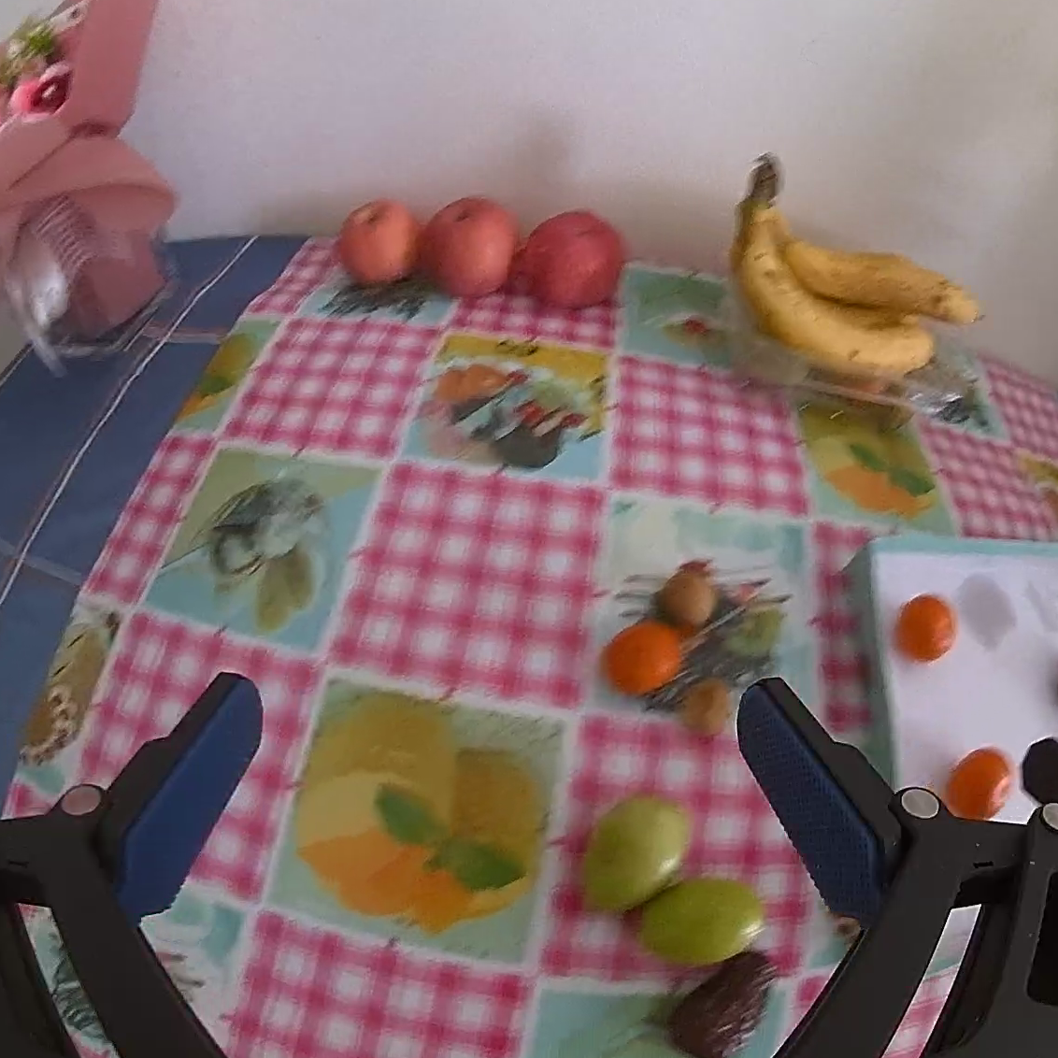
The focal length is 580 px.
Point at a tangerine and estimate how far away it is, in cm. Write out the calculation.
Position in the image: (643, 659)
Opposite edges: (606, 675), (681, 638)
Size in pixels = √((681 − 606)² + (675 − 638)²) = 84 px
Physical size ≈ 3.6 cm
Distance from the camera = focal length × physical size ÷ size in pixels = 580 × 3.6 ÷ 84 = 24.9 cm
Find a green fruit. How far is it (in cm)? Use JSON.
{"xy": [706, 921], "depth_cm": 16.6}
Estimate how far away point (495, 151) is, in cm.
40.3
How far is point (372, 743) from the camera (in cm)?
23.9
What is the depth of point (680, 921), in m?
0.168
